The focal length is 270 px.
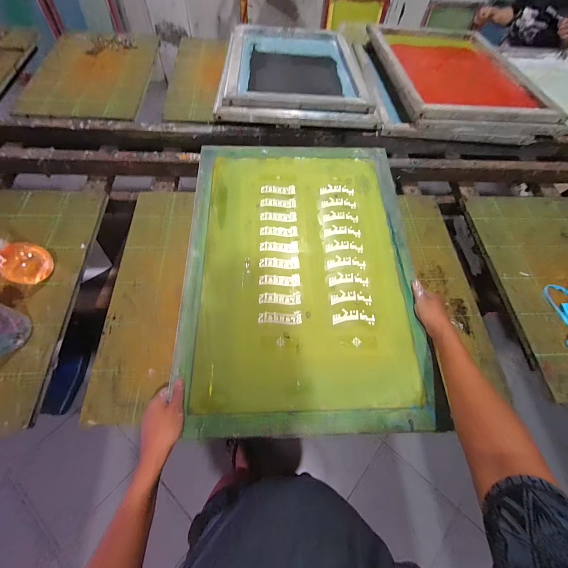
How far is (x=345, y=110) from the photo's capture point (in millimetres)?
849

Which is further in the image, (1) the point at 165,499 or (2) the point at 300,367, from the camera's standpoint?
(1) the point at 165,499

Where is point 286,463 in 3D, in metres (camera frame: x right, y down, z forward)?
(0.009, 0.782, 1.199)

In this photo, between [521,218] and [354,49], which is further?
[354,49]

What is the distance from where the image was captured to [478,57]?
113.0 cm

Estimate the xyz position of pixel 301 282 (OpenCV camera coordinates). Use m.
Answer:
(0.037, -0.003, 0.601)

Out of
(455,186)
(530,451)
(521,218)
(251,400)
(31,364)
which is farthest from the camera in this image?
(455,186)

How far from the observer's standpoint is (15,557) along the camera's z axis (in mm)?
1136

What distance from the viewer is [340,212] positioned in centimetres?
68.5

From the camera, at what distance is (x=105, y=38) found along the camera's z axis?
111.4 cm

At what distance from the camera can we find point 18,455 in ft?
3.72

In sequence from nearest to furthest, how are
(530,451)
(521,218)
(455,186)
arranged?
(530,451)
(521,218)
(455,186)

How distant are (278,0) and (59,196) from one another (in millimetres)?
2287

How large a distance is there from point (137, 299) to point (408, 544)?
143.4cm

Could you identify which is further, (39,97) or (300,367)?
(39,97)

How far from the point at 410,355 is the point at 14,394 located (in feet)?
2.54

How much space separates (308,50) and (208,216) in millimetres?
944

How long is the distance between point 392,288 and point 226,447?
3.516ft

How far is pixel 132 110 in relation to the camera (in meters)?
0.92

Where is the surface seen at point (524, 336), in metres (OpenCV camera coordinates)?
(0.564, 0.123, 0.644)

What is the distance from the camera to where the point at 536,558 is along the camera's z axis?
9.00 inches

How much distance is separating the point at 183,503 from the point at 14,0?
103.32 inches

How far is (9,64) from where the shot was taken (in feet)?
3.26
